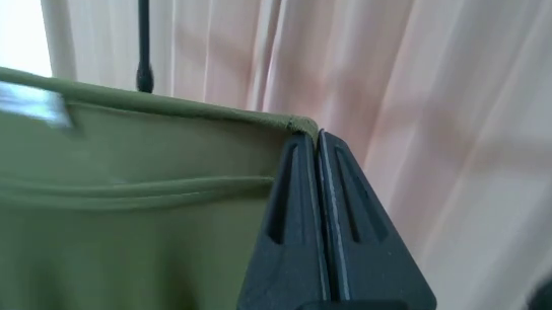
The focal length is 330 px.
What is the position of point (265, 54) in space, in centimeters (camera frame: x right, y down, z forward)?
(-2.3, -23.1, 75.6)

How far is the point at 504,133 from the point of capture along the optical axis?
549 mm

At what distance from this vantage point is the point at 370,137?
2.254 feet

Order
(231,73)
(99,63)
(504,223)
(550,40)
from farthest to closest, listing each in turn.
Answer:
(99,63)
(231,73)
(504,223)
(550,40)

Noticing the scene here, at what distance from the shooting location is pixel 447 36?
55.3 cm

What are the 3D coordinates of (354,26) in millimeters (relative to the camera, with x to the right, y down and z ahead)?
(150, -243, 616)

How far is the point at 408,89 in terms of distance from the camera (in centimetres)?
63.3

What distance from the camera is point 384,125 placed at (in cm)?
67.4

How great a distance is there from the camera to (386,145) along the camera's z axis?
0.70m

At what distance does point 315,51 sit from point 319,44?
0.02m

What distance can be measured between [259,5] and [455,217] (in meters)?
0.61

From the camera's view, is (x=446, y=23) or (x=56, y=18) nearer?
(x=446, y=23)

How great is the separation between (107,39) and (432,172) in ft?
3.28

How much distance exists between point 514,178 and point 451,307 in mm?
357

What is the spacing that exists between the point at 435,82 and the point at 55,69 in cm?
141.5

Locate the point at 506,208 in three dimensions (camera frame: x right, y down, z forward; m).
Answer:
(0.436, 0.101, 0.596)

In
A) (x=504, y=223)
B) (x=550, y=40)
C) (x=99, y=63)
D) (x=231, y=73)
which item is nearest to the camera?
(x=550, y=40)

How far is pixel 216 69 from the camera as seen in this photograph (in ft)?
2.64

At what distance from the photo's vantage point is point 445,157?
0.61m

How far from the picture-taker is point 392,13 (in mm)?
558

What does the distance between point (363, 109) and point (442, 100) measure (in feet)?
0.47

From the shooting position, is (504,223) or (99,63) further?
(99,63)

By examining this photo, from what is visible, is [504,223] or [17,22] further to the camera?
[17,22]
